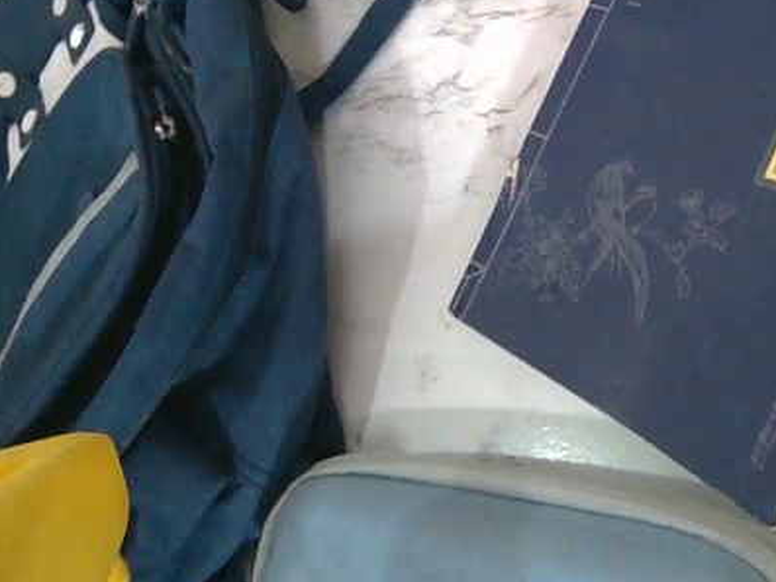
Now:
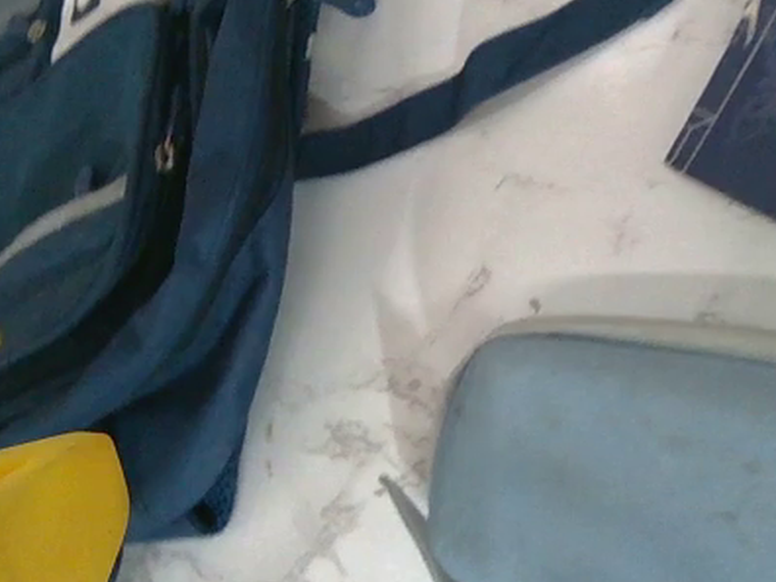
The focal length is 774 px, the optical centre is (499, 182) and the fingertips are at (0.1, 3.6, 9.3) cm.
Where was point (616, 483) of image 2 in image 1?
out of view
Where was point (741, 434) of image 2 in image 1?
[475, 566]
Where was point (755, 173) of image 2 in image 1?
[514, 318]
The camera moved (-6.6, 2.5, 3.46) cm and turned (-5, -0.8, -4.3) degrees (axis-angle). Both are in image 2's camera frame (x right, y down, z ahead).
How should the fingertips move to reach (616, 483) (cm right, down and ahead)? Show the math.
Same point in image 1: out of view, so can't triangulate
Estimated depth ≈ 19.1 cm
Right of the camera = (x - centre x) · depth / focal length = (616 - 499) · 19.1 / 774 = 2.9 cm
Down from the camera = (y - centre y) · depth / focal length = (483 - 182) · 19.1 / 774 = 7.4 cm
Offset = (right, down, depth) - fingertips = (2.9, 7.4, 19.1) - (0.1, 3.6, 9.3) = (2.8, 3.8, 9.8) cm
Is that point where the fingertips would close? no
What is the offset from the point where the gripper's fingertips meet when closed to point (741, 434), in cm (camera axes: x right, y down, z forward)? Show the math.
Same point in image 1: (475, 566)
Lens distortion: small
Corrected for the turn = (475, 566) rotated by (5, 0.8, 4.3) degrees = (461, 483)
Parallax in x = 461 - 741 = -280 px
Pixels from centre = 461 - 499 = -38 px
Depth = (focal length · move right - pixels from centre · move ahead) / parallax = (774 · (-6.6) - (-38) · 3.46) / (-280) = (-5108.4 - (-131.48)) / (-280) = -4976.92 / (-280) = 17.8 cm
Right of the camera = (x - centre x) · depth / focal length = (741 - 499) · 17.8 / 774 = 5.6 cm
Down from the camera = (y - centre y) · depth / focal length = (434 - 182) · 17.8 / 774 = 5.8 cm
Offset = (right, down, depth) - fingertips = (5.6, 5.8, 17.8) - (0.1, 3.6, 9.3) = (5.5, 2.2, 8.5) cm
Is that point where the fingertips would close? no
